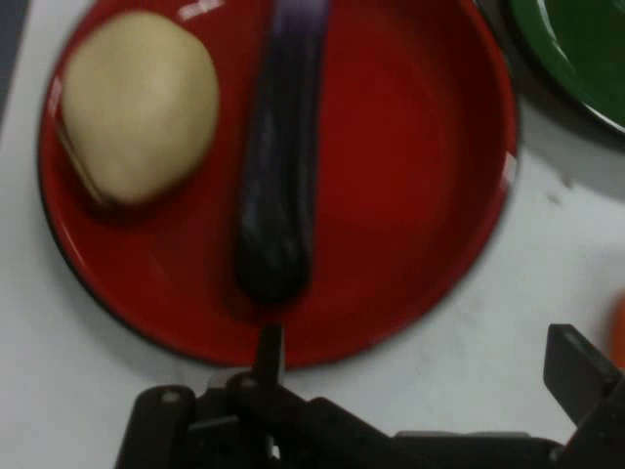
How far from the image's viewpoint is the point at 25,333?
322 mm

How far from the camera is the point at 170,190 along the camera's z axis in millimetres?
331

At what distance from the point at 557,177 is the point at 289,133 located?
14.4cm

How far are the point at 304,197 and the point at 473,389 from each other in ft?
0.415

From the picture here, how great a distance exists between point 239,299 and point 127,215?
0.079 metres

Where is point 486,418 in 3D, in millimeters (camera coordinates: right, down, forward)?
(85, 91, 291)

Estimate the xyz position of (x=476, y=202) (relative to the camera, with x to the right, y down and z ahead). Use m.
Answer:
(0.082, -0.016, 0.297)

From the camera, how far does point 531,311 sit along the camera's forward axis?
0.301 meters

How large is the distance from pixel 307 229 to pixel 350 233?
0.032 metres

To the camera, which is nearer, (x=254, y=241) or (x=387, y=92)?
(x=254, y=241)

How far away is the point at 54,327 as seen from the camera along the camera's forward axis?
0.321 metres

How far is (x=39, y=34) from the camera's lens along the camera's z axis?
362mm

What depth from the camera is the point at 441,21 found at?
325mm

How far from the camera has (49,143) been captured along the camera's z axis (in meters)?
0.302

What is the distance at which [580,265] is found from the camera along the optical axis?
304 mm

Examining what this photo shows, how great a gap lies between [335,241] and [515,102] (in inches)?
4.52

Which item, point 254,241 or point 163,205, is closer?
point 254,241

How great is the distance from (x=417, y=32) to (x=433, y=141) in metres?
0.064

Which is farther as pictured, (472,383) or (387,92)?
(387,92)

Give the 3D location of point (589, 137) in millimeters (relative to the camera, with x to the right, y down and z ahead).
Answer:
(148, -52, 320)

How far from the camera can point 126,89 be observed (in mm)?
281
